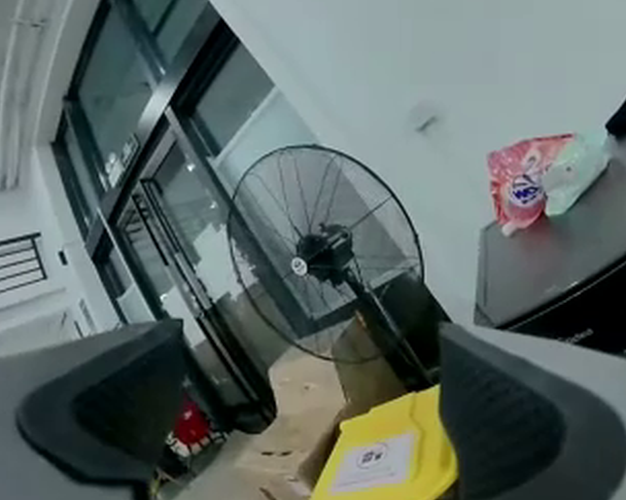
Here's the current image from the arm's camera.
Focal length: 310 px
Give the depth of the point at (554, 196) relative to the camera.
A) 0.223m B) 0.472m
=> B) 0.472m
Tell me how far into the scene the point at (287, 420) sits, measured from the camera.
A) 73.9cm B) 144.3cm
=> B) 144.3cm
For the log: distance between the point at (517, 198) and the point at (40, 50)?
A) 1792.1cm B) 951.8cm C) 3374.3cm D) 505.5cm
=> D) 505.5cm
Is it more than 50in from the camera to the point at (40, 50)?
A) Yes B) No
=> A) Yes
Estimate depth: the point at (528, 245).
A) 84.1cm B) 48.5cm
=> B) 48.5cm
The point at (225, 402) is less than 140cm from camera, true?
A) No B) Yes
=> A) No
